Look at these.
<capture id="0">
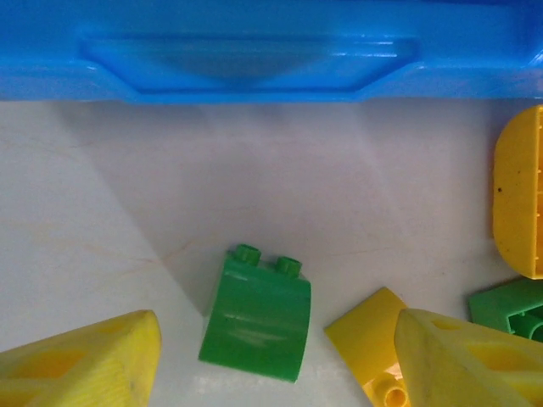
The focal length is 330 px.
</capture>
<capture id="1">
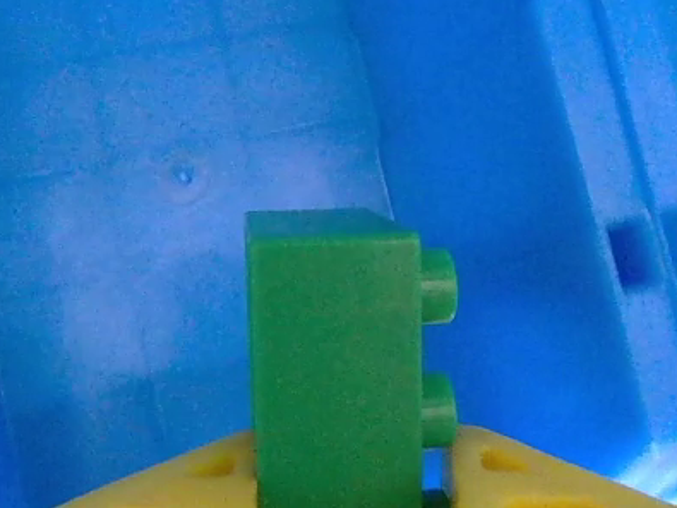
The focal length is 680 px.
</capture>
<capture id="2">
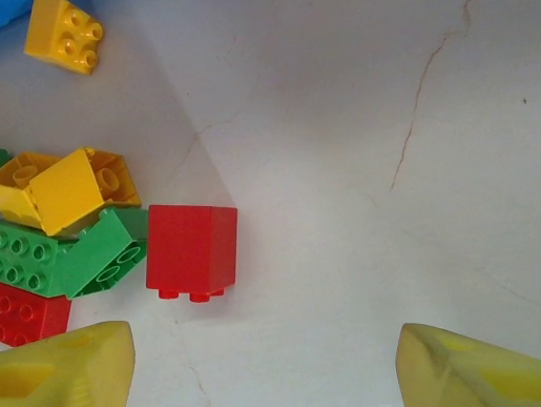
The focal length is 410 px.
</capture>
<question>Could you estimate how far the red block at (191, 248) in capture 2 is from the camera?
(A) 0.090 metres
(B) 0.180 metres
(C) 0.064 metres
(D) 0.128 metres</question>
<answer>B</answer>
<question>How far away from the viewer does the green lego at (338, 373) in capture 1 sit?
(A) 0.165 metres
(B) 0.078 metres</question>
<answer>B</answer>
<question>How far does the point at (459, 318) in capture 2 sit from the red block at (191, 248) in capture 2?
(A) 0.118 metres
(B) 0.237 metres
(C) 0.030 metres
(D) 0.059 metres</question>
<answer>A</answer>
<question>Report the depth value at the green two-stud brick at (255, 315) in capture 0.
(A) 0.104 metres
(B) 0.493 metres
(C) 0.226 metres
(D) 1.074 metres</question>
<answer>A</answer>
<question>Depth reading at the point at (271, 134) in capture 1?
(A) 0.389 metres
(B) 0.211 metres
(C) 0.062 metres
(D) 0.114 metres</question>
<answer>B</answer>
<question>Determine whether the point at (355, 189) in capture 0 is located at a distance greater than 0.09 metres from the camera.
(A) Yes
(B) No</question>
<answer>A</answer>
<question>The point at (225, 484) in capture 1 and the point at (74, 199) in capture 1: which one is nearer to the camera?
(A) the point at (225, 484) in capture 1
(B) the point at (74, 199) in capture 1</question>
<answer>A</answer>
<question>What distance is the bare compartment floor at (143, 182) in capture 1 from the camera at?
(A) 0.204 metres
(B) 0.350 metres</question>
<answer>A</answer>
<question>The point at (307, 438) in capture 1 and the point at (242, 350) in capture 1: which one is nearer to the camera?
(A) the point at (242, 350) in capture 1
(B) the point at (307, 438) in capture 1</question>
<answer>B</answer>
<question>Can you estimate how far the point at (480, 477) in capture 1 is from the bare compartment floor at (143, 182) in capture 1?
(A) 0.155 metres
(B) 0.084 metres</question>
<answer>A</answer>
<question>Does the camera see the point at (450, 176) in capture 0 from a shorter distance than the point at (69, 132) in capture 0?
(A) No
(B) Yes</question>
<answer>A</answer>
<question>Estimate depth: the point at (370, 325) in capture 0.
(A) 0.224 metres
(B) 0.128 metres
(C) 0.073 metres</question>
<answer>B</answer>
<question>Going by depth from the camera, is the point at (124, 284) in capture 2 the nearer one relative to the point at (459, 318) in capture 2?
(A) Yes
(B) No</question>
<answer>B</answer>
